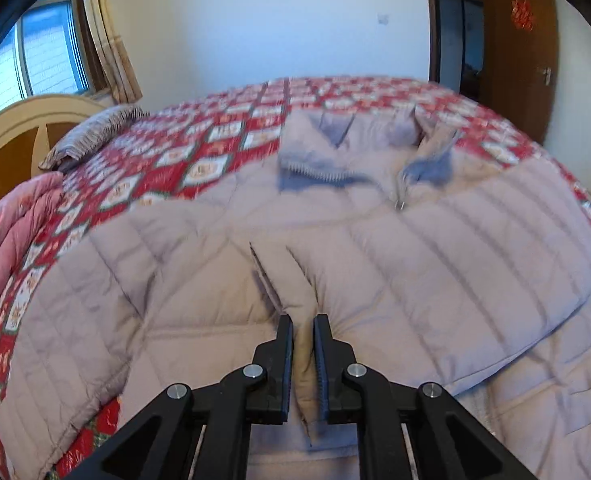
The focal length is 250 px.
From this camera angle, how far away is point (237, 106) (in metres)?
0.709

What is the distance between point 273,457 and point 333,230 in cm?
16.5

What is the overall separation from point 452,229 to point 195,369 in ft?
0.713

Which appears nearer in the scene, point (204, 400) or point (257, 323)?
point (204, 400)

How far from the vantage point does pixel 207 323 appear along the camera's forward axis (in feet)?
0.483

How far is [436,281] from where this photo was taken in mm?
141

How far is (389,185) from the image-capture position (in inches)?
10.47

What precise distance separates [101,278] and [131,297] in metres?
0.044

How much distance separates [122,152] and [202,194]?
2.053 ft

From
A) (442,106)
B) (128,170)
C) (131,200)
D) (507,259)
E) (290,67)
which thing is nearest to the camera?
(507,259)

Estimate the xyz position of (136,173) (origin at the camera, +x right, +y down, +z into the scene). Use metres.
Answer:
(-0.342, -0.149, 0.445)

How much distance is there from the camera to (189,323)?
14.9 centimetres

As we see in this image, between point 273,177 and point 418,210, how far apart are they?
0.167 m

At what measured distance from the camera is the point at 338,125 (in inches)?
13.34

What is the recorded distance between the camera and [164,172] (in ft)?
1.366

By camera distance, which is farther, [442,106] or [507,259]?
[442,106]

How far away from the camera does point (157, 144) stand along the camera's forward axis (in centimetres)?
58.5

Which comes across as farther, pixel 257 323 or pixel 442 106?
pixel 442 106

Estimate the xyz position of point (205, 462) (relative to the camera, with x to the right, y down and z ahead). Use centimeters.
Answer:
(-2.1, 4.9, 3.6)

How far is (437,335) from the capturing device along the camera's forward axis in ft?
0.364

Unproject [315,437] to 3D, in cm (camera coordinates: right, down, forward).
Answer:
(0.9, 9.3, 9.0)

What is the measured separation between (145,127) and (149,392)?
1107 mm

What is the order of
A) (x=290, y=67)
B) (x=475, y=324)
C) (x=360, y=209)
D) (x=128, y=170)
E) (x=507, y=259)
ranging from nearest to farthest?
(x=475, y=324) < (x=507, y=259) < (x=360, y=209) < (x=128, y=170) < (x=290, y=67)
